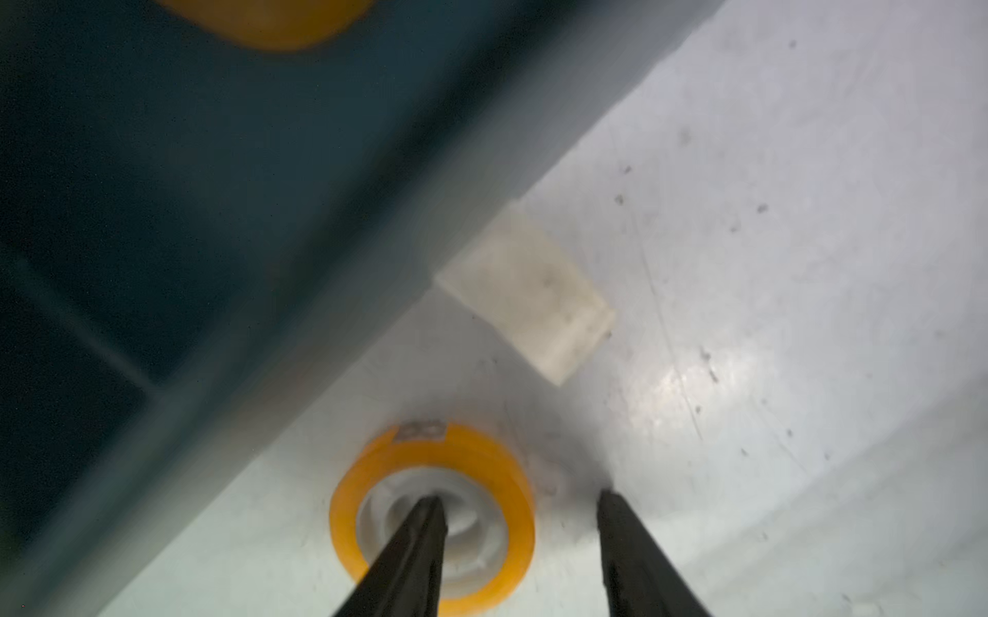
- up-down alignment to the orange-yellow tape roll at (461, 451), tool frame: 2.2 centimeters up
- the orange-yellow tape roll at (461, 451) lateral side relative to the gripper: left
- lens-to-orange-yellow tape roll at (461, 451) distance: 8.3 centimeters
